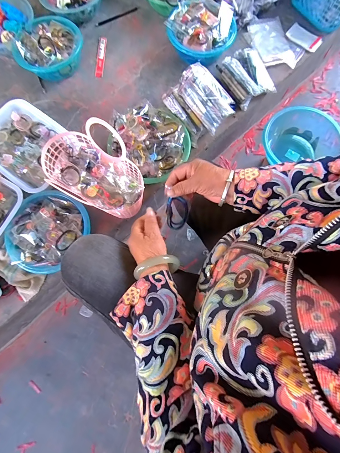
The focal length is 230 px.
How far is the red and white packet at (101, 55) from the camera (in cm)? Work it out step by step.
Edge pixels: (103, 37), (98, 77)
True span ≈ 14.7 cm
Span in pixels = √((103 − 98)² + (77 − 37)²) = 40 px
Depth = focal length × true span / span in pixels = 230 × 14.7 / 40 = 84.5 cm
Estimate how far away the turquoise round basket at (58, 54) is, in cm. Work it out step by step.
Edge pixels: (11, 49), (82, 48)
True span ≈ 24.3 cm
Span in pixels = √((82 − 11)² + (49 − 48)²) = 71 px
Depth = focal length × true span / span in pixels = 230 × 24.3 / 71 = 78.7 cm
